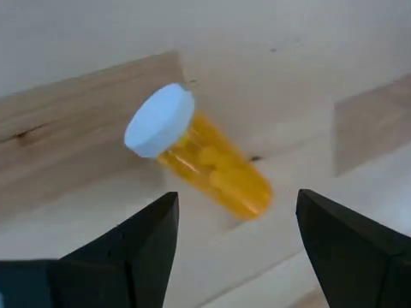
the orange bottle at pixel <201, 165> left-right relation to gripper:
left
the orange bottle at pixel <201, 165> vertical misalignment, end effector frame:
up: 1.8 centimetres
